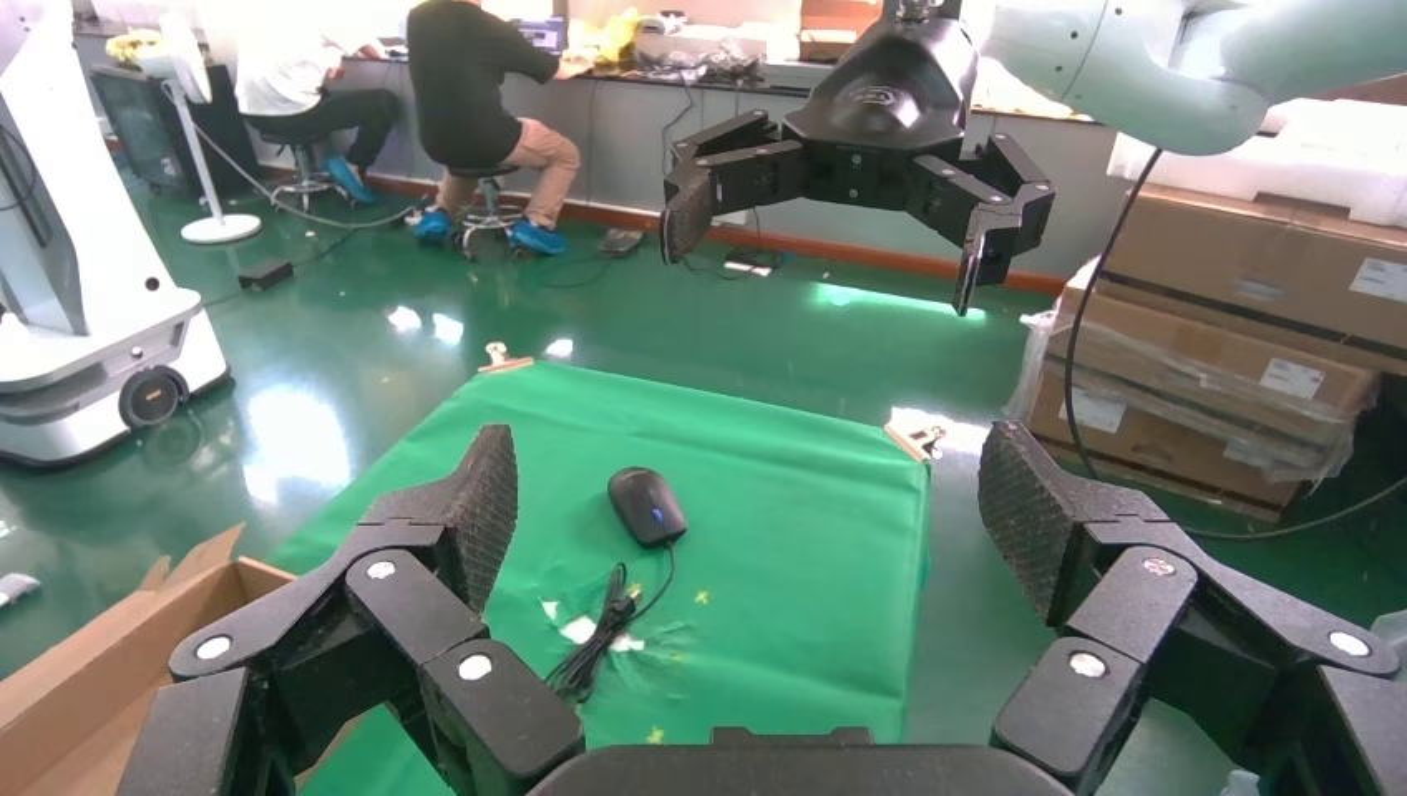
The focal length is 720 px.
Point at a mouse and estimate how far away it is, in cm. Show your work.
Position in the image: (642, 493)
Edges: (630, 468), (664, 545)
Size in pixels = sqrt((664 - 630)**2 + (545 - 468)**2) = 84 px
Real size ~ 8.7 cm
Depth = focal length * real size / size in pixels = 720 * 8.7 / 84 = 74.6 cm
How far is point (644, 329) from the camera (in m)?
2.919
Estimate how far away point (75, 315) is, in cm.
213.6
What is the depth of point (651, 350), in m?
2.786
